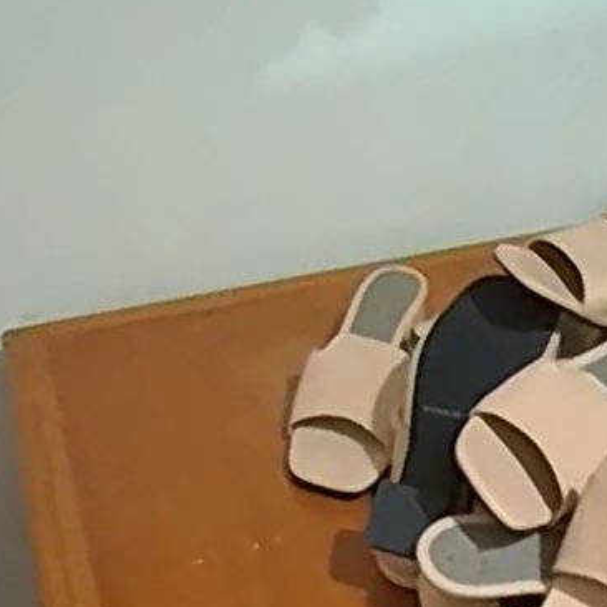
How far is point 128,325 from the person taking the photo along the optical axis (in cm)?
107.5

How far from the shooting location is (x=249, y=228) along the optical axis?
1.116m

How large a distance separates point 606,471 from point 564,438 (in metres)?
0.074

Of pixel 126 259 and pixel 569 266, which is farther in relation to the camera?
pixel 126 259

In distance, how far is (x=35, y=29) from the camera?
0.867 m

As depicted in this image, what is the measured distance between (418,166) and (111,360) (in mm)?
369

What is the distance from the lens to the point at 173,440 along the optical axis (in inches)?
36.54

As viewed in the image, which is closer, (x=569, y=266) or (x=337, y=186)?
(x=569, y=266)

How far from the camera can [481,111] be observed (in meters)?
1.154

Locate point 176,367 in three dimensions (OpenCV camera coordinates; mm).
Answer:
(-110, 56, 1004)

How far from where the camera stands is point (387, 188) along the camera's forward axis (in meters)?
1.161

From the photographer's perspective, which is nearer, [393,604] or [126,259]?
[393,604]

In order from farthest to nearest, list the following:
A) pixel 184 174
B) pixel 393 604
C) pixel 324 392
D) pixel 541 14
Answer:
pixel 541 14
pixel 184 174
pixel 324 392
pixel 393 604

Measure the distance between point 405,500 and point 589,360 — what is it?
0.535 ft

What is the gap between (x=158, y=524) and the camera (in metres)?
0.845

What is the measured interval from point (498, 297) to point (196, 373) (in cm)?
29.7

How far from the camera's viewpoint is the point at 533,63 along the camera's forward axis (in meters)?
1.141

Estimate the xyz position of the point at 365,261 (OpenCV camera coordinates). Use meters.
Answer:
(0.066, -0.044, 1.205)

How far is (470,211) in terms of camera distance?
1211 mm

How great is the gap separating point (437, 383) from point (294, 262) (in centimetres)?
38.8

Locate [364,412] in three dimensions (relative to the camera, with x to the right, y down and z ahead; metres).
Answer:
(0.048, 0.087, 0.906)

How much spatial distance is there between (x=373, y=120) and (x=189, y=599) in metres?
0.525

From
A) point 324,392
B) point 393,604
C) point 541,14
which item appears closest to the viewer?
point 393,604
